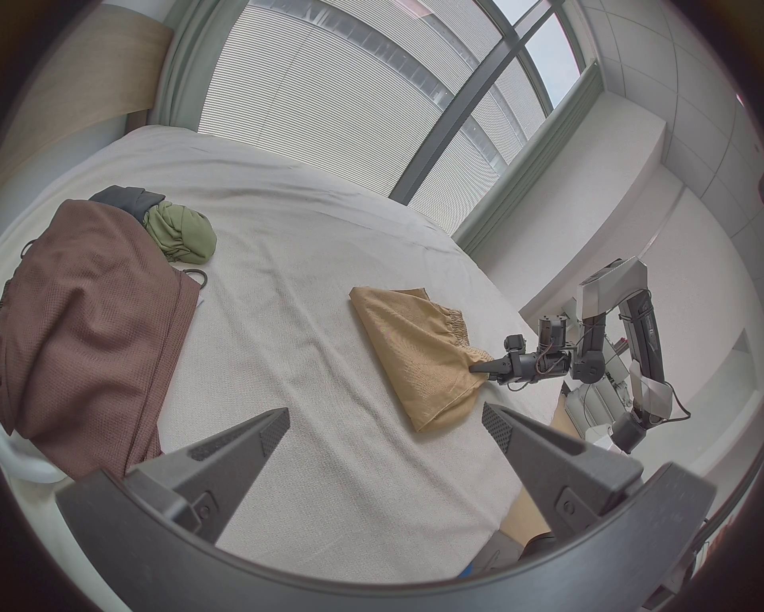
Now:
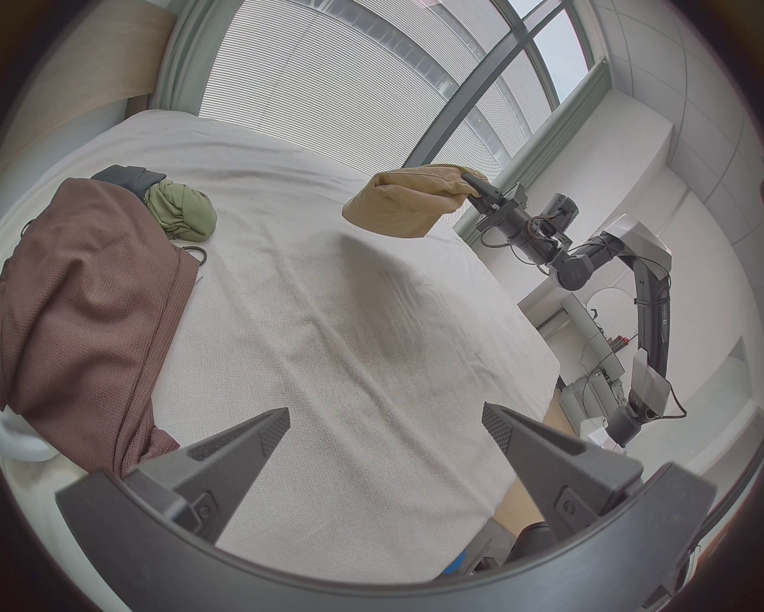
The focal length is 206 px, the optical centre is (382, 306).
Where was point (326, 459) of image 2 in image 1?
[330, 481]
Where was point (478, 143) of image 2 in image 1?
[473, 152]
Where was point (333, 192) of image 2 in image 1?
[332, 208]
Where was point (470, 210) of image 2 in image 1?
[469, 218]
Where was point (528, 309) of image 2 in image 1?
[529, 315]
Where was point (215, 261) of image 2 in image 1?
[216, 284]
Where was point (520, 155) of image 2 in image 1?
[516, 162]
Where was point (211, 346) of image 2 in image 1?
[213, 372]
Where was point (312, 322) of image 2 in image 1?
[314, 344]
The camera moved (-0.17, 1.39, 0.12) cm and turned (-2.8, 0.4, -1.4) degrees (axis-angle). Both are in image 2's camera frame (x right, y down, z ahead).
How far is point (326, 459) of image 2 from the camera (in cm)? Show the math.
Match in image 1: (330, 481)
Lens distortion: too large to triangulate
Estimated depth ≈ 16.4 cm
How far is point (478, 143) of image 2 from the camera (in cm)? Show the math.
Match in image 1: (473, 152)
Lens distortion: too large to triangulate
Estimated depth ≈ 123.6 cm
